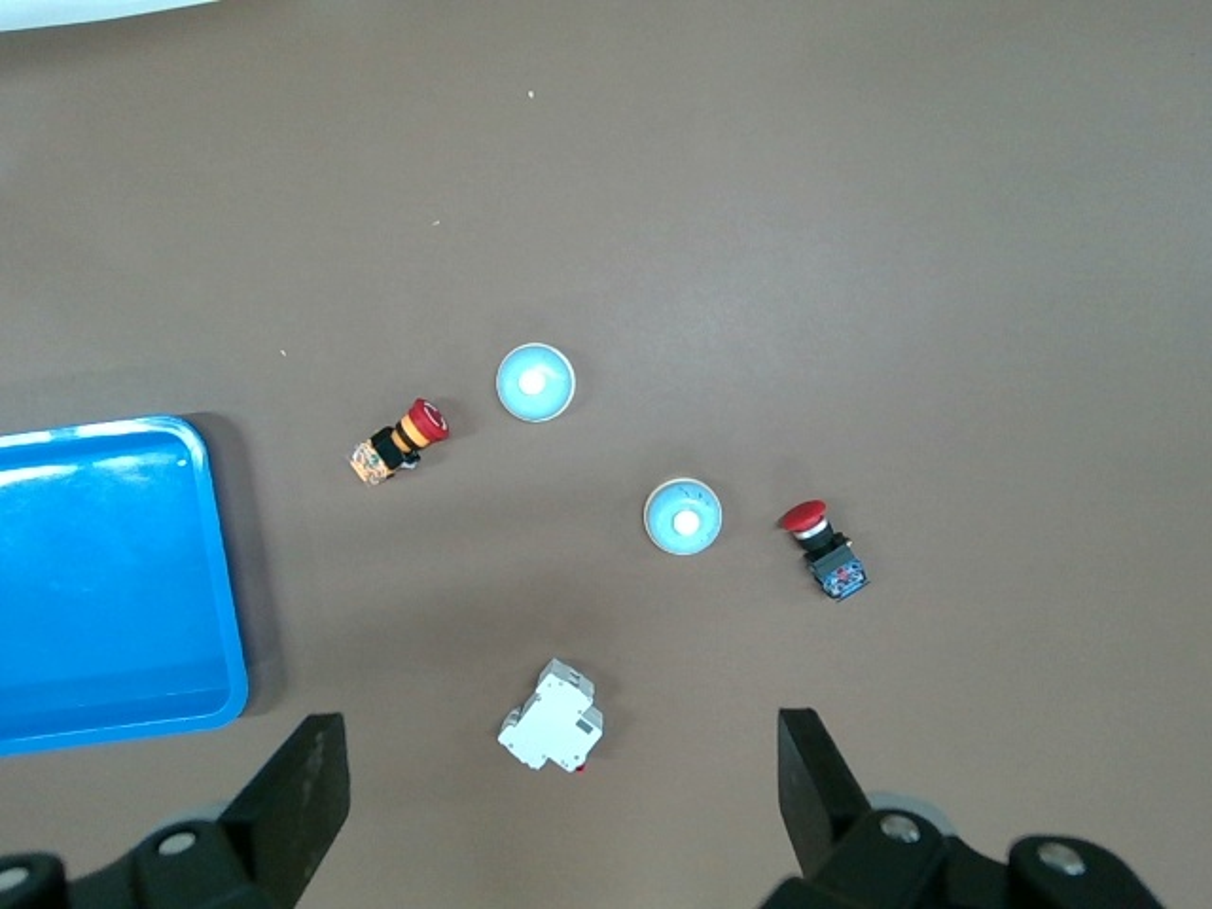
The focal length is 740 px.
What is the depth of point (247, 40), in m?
0.58
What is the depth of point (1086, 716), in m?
0.62
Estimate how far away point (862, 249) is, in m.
0.59
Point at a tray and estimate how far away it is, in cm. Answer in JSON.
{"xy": [120, 639], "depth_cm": 62.6}
